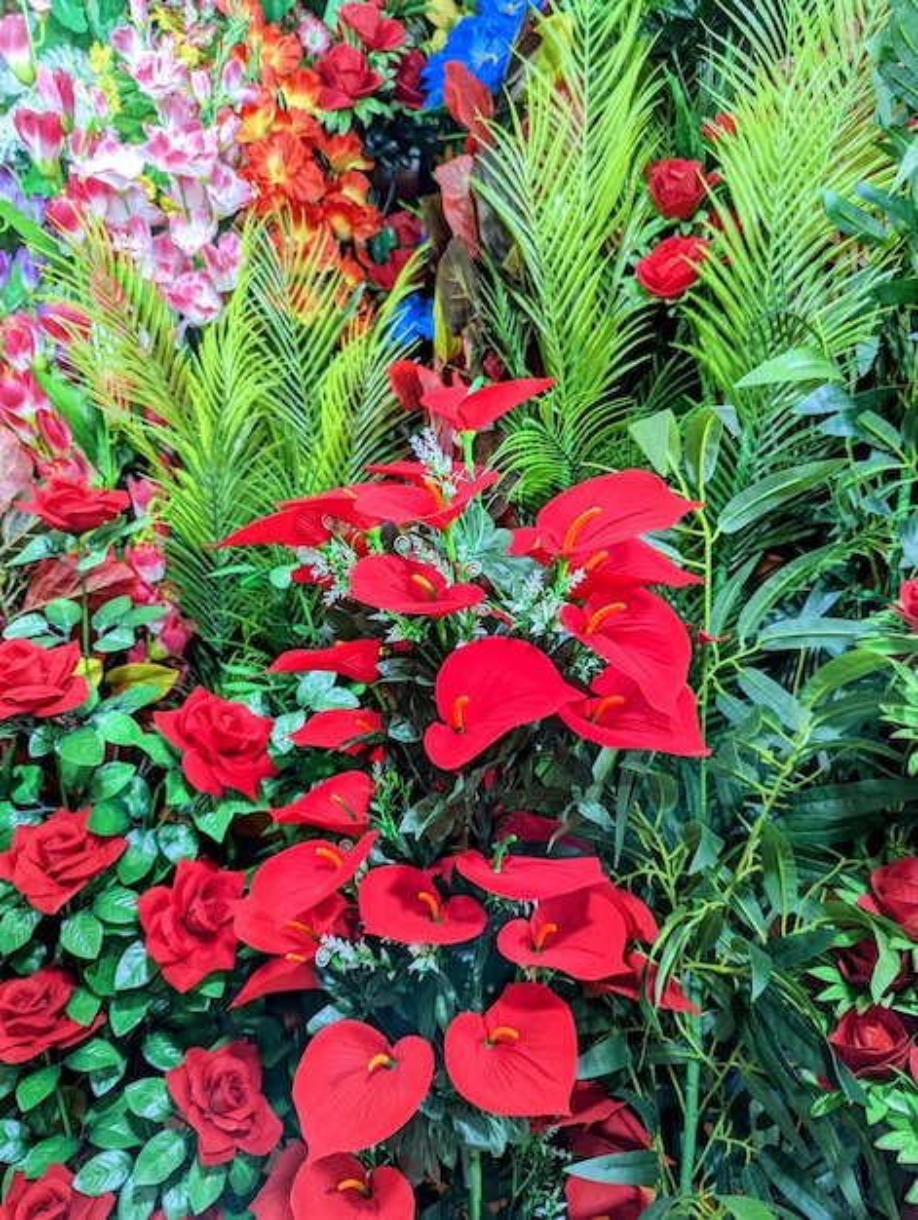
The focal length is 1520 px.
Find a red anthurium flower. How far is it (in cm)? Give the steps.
Pixel: (607, 515)
Opposite edges: (538, 536), (694, 501)
Size in pixels = √((694 − 538)² + (536 − 501)²) = 160 px
Real size ≈ 9.2 cm
Depth = focal length × real size / size in pixels = 1520 × 9.2 / 160 = 87.4 cm
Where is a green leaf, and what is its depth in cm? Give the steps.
Pixel: (772, 494)
Opposite edges: (718, 525), (839, 460)
Size in pixels = √((839 − 718)² + (525 − 460)²) = 137 px
Real size ≈ 8.6 cm
Depth = focal length × real size / size in pixels = 1520 × 8.6 / 137 = 95.4 cm
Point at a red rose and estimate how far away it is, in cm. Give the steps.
Pixel: (191, 922)
Opposite edges: (178, 991), (207, 860)
Size in pixels = √((207 − 178)² + (991 − 860)²) = 134 px
Real size ≈ 8.9 cm
Depth = focal length × real size / size in pixels = 1520 × 8.9 / 134 = 101.0 cm
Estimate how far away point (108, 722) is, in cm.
106.3
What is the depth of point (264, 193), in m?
1.262
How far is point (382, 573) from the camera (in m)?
0.859
